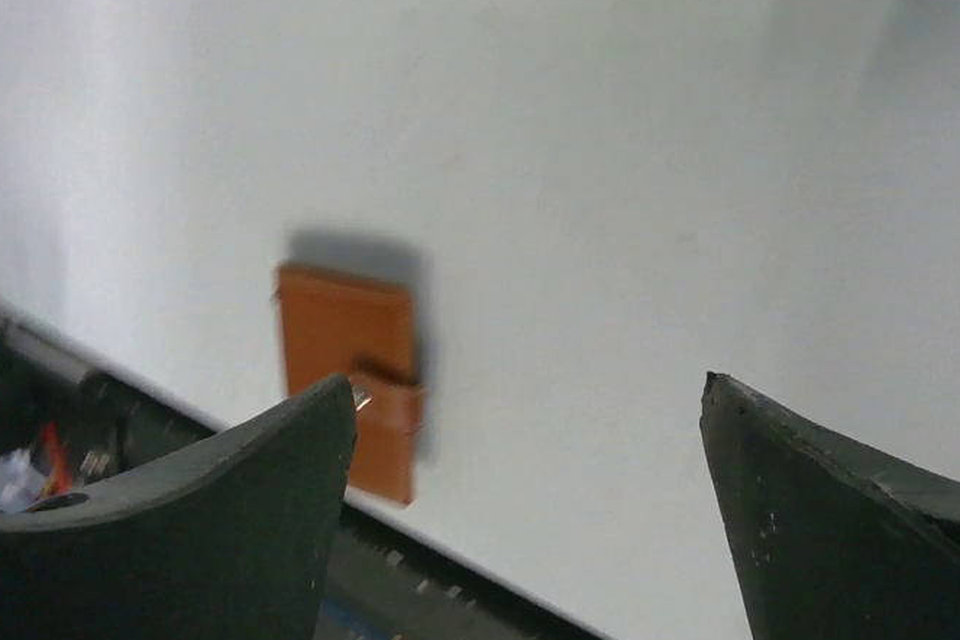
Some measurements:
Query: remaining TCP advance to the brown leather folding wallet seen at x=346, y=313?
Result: 9.4 centimeters
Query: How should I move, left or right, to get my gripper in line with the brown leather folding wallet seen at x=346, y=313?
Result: Left
